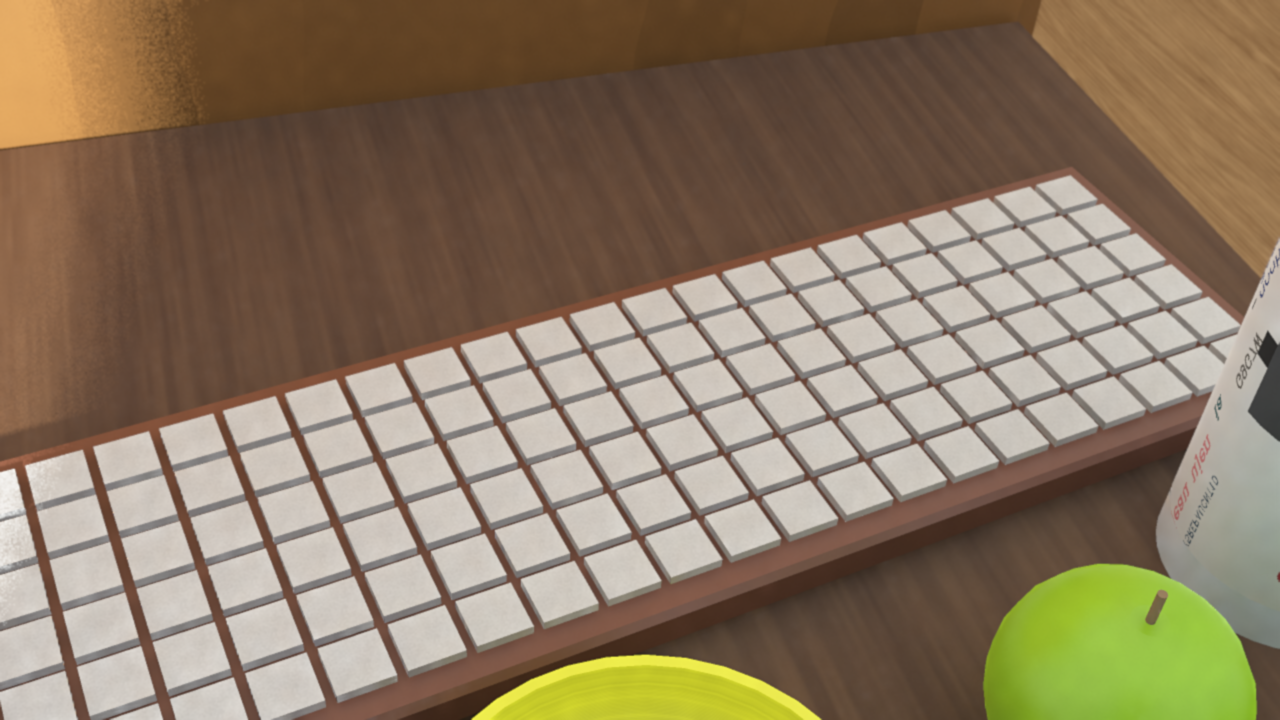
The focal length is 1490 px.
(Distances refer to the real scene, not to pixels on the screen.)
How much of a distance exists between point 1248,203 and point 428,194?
1554 millimetres

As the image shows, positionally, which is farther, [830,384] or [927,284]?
[927,284]

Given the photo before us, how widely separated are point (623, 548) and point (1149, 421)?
0.579 feet

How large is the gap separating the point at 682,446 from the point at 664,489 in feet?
0.061

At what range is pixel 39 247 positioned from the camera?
0.527m

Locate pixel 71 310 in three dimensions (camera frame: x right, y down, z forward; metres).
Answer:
(-0.192, -0.017, 0.503)

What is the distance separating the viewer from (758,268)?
1.679 ft

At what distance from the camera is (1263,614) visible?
1.375 ft

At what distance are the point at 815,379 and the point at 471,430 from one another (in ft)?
0.359

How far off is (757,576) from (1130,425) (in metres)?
0.138

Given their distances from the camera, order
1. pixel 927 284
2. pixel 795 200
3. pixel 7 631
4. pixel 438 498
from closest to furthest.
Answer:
1. pixel 7 631
2. pixel 438 498
3. pixel 927 284
4. pixel 795 200

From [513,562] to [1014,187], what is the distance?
25.9cm

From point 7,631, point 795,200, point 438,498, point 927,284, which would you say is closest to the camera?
point 7,631

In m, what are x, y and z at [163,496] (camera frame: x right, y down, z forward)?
(-0.135, 0.039, 0.423)

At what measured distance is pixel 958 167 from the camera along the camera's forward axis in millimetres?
592

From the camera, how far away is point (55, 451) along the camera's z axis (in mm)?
437

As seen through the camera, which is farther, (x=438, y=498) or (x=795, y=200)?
(x=795, y=200)

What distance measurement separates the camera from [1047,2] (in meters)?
2.210

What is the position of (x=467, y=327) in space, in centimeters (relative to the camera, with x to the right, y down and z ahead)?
(-5.9, -1.1, 50.7)

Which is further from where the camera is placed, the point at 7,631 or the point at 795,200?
the point at 795,200

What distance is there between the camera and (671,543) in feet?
1.378

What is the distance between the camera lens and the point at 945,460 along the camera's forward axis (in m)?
0.449

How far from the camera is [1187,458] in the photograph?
1.422 feet
